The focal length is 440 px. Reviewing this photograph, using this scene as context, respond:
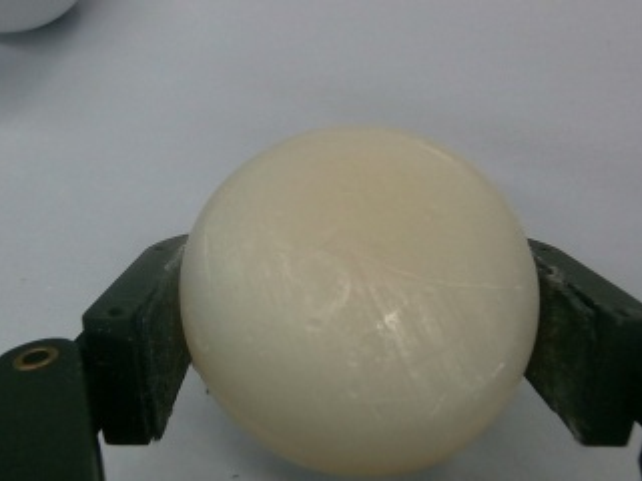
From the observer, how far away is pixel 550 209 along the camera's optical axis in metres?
0.135

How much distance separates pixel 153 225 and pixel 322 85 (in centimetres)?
7.9

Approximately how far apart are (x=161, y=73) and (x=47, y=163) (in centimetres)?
5.4

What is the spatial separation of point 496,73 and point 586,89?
0.101ft

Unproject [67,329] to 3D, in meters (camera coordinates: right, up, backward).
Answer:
(-0.075, -0.027, -0.127)

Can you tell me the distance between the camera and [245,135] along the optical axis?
0.153 meters

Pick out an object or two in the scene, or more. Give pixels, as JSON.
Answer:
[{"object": "cream soap bar", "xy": [360, 295]}]

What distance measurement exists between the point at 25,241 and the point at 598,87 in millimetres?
203

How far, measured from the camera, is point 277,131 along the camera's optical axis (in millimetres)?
153

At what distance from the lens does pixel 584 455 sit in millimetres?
105

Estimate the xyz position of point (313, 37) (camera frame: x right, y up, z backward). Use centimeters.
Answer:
(-0.3, 8.1, -17.2)

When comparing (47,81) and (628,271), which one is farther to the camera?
(47,81)

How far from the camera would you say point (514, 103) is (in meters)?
0.153

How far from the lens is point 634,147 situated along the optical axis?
0.469 feet

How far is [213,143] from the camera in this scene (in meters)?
0.153

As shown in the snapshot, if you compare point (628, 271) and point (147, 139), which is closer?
point (628, 271)

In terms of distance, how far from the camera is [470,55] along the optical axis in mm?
163

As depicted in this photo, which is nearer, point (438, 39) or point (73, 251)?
point (73, 251)
